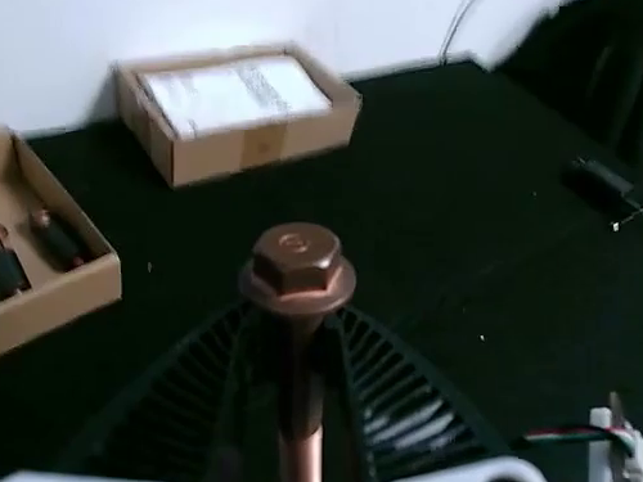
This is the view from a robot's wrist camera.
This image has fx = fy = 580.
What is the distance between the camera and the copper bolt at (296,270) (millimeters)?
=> 112 mm.
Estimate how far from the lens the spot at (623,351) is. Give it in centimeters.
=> 42.5 cm.
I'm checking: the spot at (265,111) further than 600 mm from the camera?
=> No.
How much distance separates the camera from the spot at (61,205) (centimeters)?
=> 38.1 cm.
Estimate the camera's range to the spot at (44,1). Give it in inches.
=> 15.6 in.
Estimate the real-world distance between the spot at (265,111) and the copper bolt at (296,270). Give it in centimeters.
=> 36.4 cm.
